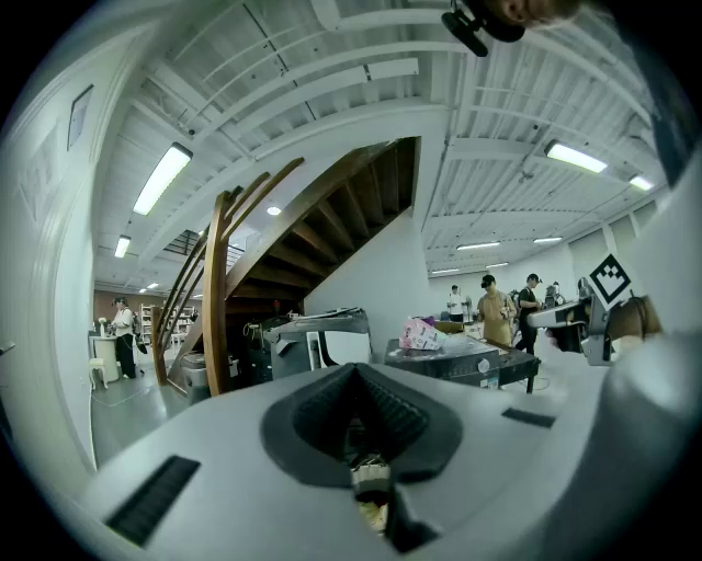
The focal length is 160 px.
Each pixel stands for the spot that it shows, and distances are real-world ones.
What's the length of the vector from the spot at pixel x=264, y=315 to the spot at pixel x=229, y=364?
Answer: 0.73 m
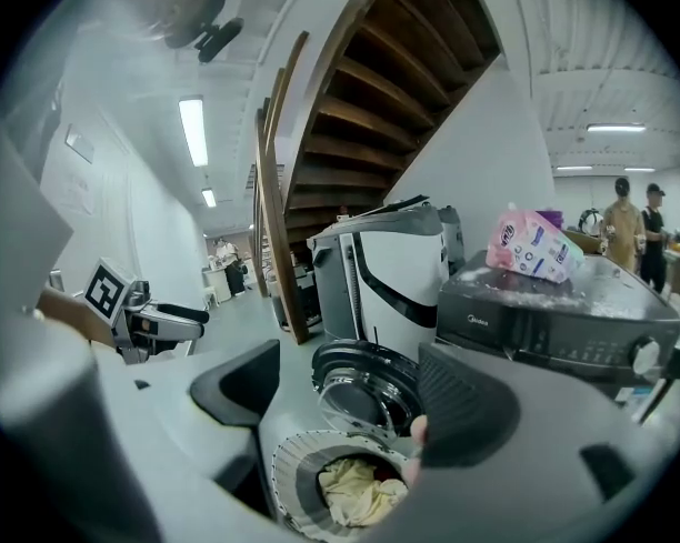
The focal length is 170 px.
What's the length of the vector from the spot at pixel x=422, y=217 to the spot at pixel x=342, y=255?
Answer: 0.37 m
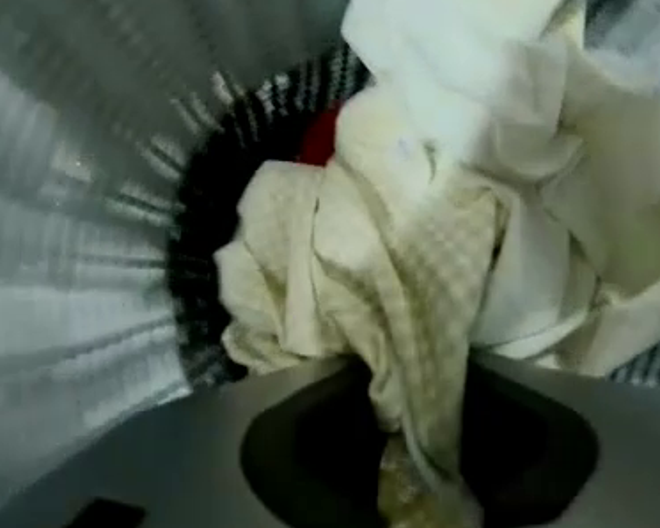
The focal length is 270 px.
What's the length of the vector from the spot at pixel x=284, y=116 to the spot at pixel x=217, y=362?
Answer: 0.19 m
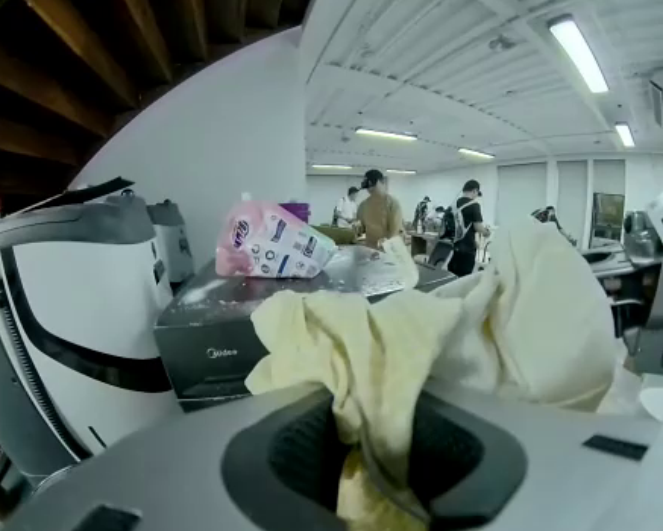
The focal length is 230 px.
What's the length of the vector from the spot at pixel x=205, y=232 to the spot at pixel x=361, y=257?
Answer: 1.31 m
